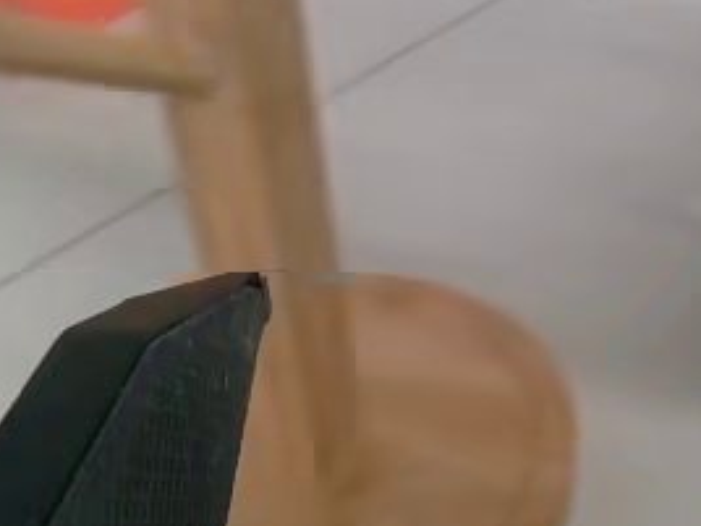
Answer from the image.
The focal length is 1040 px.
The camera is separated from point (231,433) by 0.095m.
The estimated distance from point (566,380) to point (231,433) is 0.189m.
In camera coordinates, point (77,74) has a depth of 0.142m.
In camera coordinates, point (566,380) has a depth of 0.271m.
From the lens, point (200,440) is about 0.087m away.
